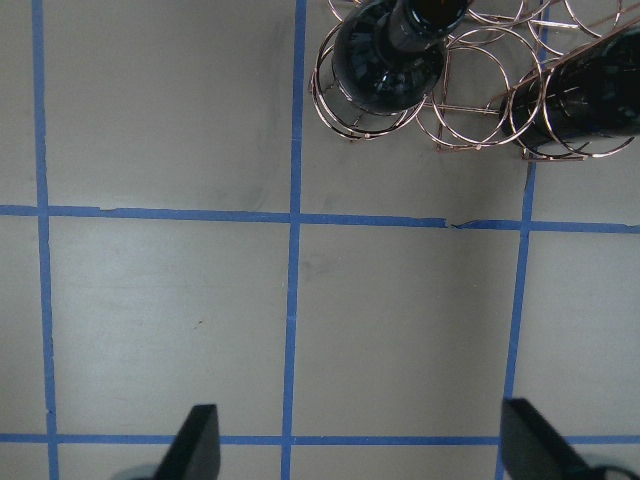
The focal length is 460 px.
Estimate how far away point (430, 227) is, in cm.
47.3
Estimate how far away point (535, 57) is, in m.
0.370
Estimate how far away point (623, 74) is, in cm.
27.2
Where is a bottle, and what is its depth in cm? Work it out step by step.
Position in the image: (387, 62)
Endpoints: (333, 57), (444, 57)
Size in pixels = 444 − 333 = 111 px
Real size ≈ 6.9 cm
Depth = focal length × real size ÷ size in pixels = 460 × 6.9 ÷ 111 = 28.6 cm
